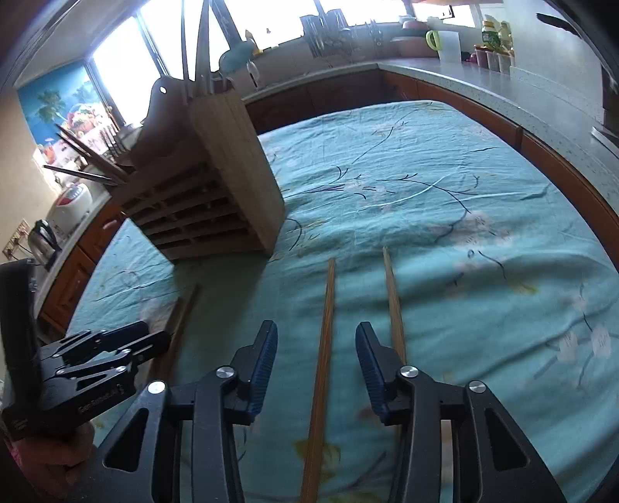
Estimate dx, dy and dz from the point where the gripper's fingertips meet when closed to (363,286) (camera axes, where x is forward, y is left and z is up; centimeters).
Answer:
(2.4, -3.0, 2.3)

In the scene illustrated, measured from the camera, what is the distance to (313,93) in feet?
2.989

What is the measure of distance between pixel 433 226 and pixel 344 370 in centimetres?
12.2

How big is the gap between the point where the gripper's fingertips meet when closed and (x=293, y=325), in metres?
0.027

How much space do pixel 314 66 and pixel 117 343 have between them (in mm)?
1630

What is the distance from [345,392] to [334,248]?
10.5 centimetres

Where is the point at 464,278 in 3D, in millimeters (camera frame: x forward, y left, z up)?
(130, -95, -8)

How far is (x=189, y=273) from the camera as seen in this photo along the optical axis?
0.222 m

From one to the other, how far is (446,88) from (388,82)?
554 millimetres

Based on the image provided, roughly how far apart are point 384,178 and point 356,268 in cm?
11.5

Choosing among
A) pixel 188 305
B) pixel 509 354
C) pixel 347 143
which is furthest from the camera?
pixel 347 143

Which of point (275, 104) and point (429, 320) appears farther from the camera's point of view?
point (275, 104)

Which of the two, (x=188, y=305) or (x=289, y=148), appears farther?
(x=289, y=148)

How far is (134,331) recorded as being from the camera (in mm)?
175

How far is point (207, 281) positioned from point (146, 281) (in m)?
0.115

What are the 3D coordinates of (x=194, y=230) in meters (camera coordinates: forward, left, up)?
(0.191, 0.107, 0.031)

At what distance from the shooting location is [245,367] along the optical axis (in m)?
0.082

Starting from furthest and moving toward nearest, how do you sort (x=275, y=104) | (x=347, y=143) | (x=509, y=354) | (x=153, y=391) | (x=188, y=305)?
(x=275, y=104), (x=347, y=143), (x=188, y=305), (x=509, y=354), (x=153, y=391)

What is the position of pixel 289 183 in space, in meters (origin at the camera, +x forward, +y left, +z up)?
(0.269, 0.030, 0.097)

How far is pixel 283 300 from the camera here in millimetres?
167

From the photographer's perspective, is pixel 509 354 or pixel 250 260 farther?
pixel 250 260

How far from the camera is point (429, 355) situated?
0.112m

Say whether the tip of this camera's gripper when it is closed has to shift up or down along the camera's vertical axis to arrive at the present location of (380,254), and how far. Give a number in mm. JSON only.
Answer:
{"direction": "up", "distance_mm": 45}

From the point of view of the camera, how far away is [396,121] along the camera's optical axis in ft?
1.046

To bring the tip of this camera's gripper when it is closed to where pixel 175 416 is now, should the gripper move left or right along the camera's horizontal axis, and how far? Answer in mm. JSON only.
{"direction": "left", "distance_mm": 50}

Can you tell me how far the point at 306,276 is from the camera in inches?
6.83

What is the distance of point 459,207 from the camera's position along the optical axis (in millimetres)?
168
